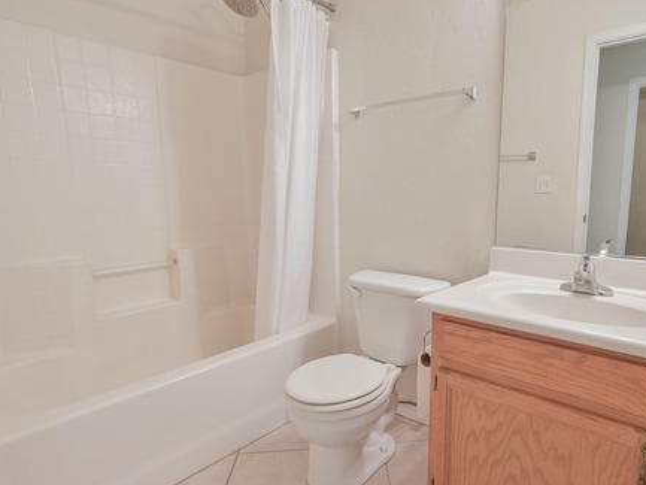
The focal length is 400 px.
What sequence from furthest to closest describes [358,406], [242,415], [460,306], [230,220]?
[230,220]
[242,415]
[358,406]
[460,306]

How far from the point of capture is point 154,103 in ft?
7.47

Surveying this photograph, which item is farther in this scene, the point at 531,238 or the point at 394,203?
the point at 394,203

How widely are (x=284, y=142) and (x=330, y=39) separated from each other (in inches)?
22.9

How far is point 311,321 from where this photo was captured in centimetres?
210

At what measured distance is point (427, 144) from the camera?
1.67m

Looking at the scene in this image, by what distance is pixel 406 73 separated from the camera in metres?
1.71

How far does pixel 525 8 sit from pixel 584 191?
0.67m

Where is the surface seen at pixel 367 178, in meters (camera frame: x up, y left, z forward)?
(0.30, -0.22, 1.91)

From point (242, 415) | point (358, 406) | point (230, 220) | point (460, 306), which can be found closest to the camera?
point (460, 306)

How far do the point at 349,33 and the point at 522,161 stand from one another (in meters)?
1.03

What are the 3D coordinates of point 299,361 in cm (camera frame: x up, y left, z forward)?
(-57, 10, 194)

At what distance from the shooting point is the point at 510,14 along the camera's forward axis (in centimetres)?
138

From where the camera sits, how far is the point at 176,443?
1557 mm

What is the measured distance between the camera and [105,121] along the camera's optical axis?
213 centimetres

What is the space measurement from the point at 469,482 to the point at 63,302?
6.11 feet

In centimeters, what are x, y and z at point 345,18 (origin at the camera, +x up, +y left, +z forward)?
(104, -12, 192)

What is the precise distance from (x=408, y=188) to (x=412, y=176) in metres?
0.06

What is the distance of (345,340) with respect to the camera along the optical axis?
2.12 meters

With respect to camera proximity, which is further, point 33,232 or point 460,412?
point 33,232

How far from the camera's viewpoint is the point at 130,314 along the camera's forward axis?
7.14 feet

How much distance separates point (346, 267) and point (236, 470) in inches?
39.6

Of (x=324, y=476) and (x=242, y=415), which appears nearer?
(x=324, y=476)
